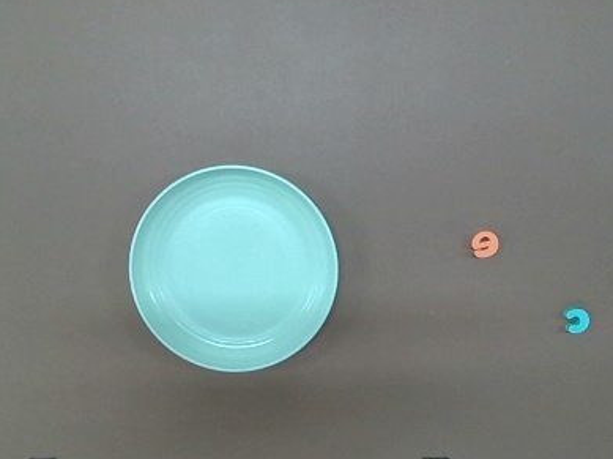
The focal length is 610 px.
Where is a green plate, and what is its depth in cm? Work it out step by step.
Pixel: (232, 256)
Opposite edges: (130, 268), (336, 268)
Apparent size = 336 - 130 = 206 px
Physical size ≈ 19.5 cm
Depth = focal length * physical size / apparent size = 610 * 19.5 / 206 = 57.7 cm
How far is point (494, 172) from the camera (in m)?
0.582
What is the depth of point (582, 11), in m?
0.562
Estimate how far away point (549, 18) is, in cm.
56.4
